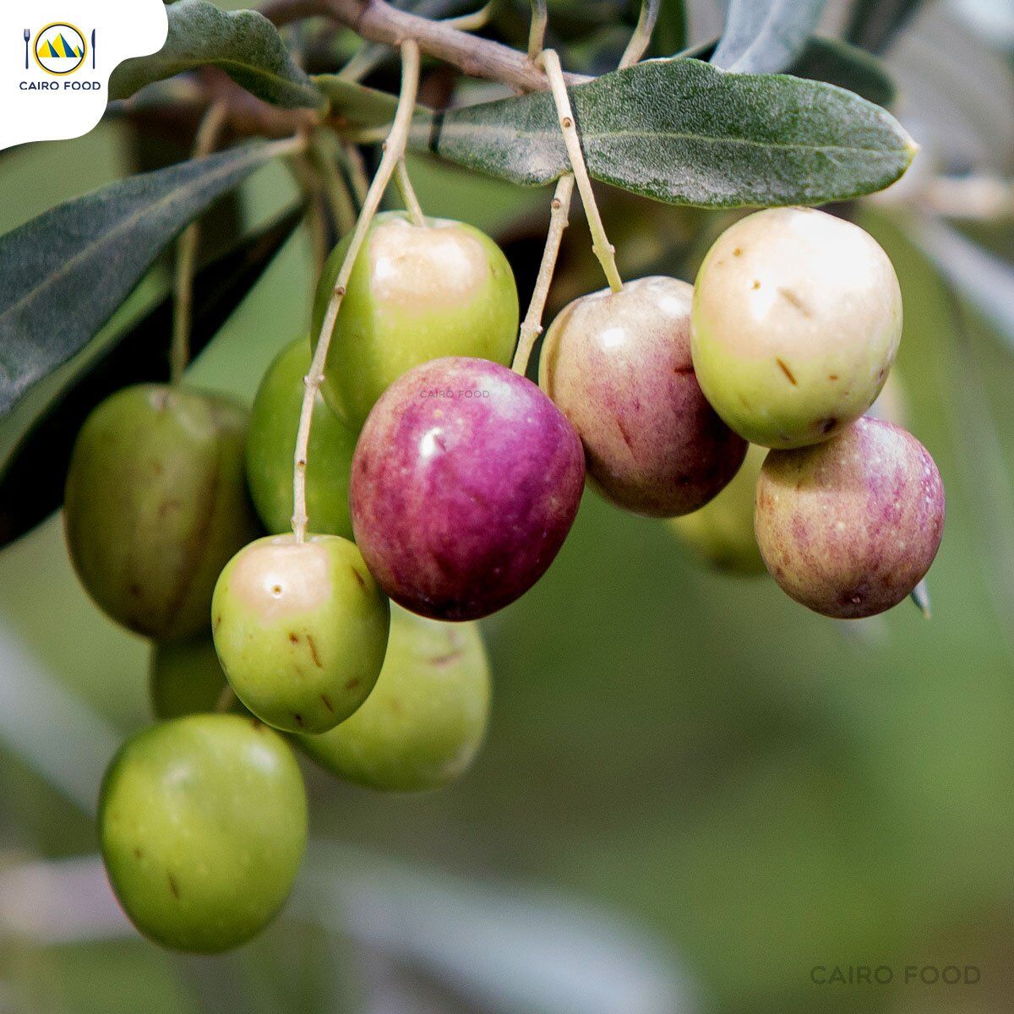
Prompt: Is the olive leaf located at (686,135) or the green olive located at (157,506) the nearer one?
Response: the olive leaf

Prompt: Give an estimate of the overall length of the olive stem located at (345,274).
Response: 45 mm

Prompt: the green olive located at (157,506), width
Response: 20 mm

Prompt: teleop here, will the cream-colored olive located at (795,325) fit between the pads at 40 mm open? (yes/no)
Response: yes

